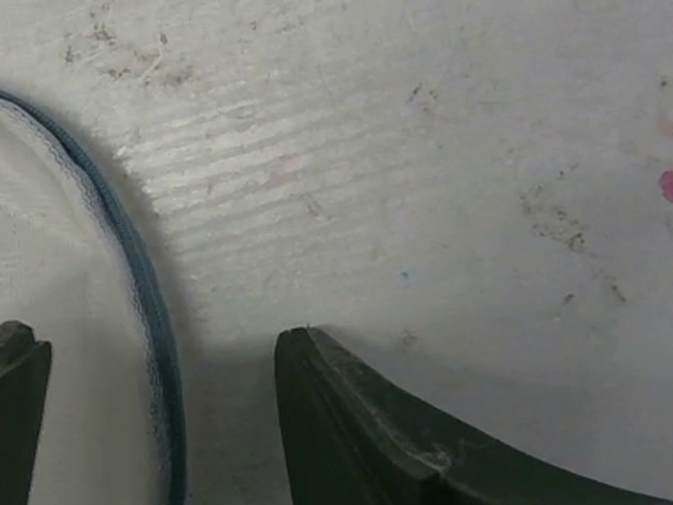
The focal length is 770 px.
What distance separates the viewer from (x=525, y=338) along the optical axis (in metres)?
0.149

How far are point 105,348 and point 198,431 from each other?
0.084ft

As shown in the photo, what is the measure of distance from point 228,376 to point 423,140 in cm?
6.0

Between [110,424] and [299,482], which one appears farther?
[110,424]

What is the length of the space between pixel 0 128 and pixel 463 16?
0.095 metres

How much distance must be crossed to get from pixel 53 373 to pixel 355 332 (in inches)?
2.50

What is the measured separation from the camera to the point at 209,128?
0.153 m

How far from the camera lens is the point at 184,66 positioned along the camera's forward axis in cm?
15.2

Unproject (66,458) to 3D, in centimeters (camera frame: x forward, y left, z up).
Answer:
(15.5, 5.7, -4.4)

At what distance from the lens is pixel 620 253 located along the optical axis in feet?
0.484

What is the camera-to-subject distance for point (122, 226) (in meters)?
0.153

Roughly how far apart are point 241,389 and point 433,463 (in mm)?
77

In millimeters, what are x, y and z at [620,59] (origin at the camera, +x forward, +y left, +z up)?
(146, -48, 34)

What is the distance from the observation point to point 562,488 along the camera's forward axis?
0.248ft

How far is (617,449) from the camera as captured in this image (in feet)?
0.489

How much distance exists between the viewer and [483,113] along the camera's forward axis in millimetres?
148

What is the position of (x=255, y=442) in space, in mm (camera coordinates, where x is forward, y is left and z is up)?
(154, 17, -38)

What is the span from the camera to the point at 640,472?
149 millimetres

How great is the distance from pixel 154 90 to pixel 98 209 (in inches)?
1.06

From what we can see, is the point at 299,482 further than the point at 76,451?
No

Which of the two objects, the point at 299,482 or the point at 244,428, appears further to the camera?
the point at 244,428
